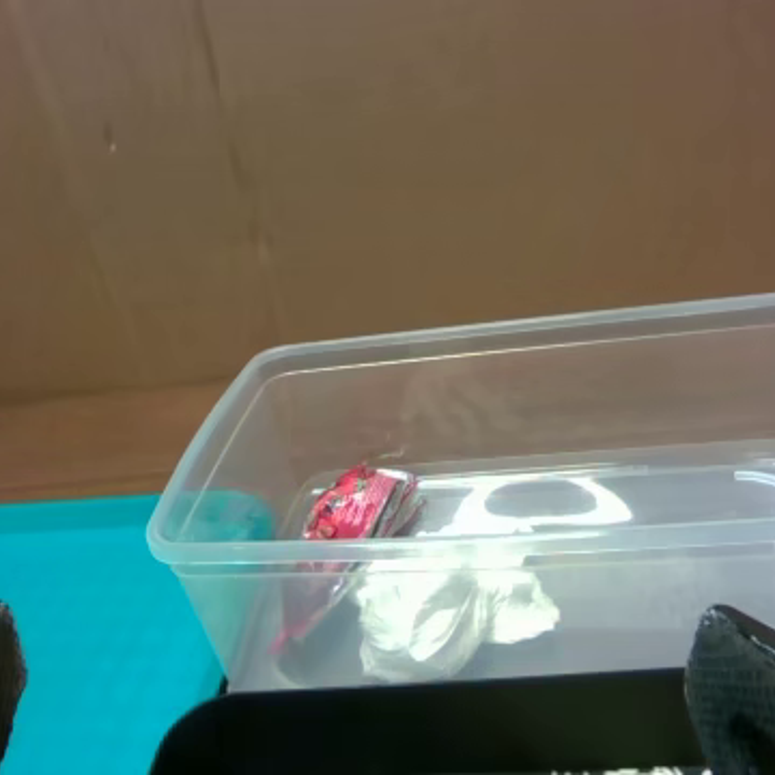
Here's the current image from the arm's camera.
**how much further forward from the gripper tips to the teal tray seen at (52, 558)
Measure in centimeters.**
28.4

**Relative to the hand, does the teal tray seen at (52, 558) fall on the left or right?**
left

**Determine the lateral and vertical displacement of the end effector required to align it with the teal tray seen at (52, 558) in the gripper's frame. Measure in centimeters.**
left: 19.2 / down: 21.4

